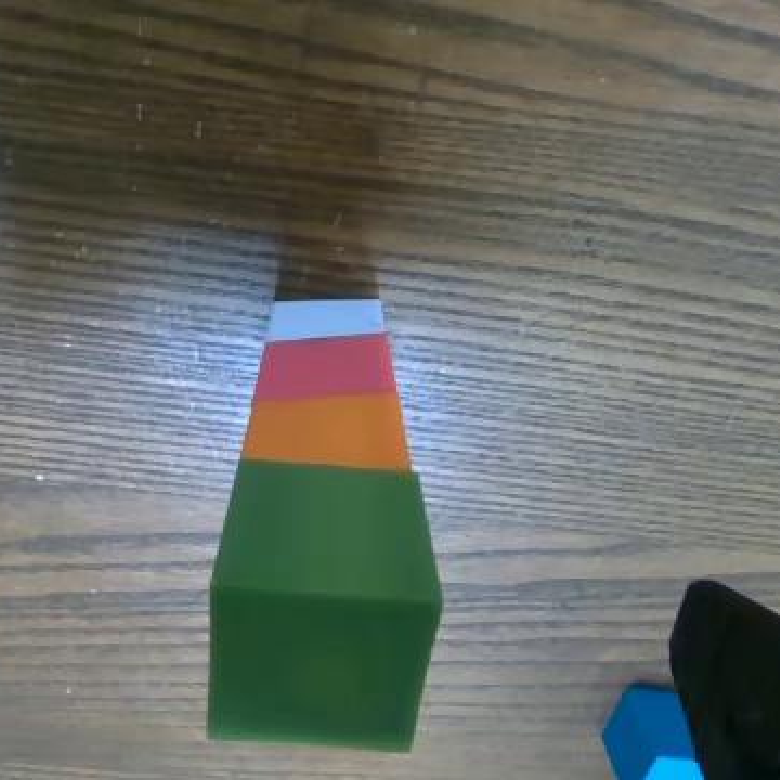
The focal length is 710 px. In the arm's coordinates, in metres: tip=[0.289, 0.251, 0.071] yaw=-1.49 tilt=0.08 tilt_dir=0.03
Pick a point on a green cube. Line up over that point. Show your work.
Green cube: at (323, 577)
Going straight down, the gripper lands at: (326, 615)
Offset right in the picture: about 0.000 m
Offset up in the picture: about 0.016 m
Picture right, in the arm's axes = (cos(yaw), sin(yaw)) = (cos(-1.49), sin(-1.49)) = (0.081, -0.997)
Picture up, in the arm's axes = (-sin(yaw), cos(yaw)) = (0.997, 0.081)
Move = offset right * picture right + offset up * picture up = 0.000 * (0.081, -0.997) + 0.016 * (0.997, 0.081) = (0.016, 0.001) m
Goal = tip + move = (0.289, 0.251) + (0.016, 0.001) = (0.305, 0.252) m
Length of the move = sqrt(0.016^2 + 0.001^2) = 0.016 m
Lined up before the move (within 0.02 m)? 0.016 < 0.02, so yes
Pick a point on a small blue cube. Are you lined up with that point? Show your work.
Small blue cube: at (646, 737)
Going straight down, the gripper lands at: (326, 615)
Offset right in the picture: about 0.099 m
Offset up in the picture: about -0.112 m
Picture right, in the arm's axes = (cos(yaw), sin(yaw)) = (cos(-1.49), sin(-1.49)) = (0.081, -0.997)
Picture up, in the arm's axes = (-sin(yaw), cos(yaw)) = (0.997, 0.081)
Move = offset right * picture right + offset up * picture up = 0.099 * (0.081, -0.997) + (-0.112) * (0.997, 0.081) = (-0.104, -0.108) m
Goal = tip + move = (0.289, 0.251) + (-0.104, -0.108) = (0.185, 0.143) m
Length of the move = sqrt((-0.104)^2 + (-0.108)^2) = 0.150 m
Lined up (within 0.02 m)? 0.150 >= 0.02, so no
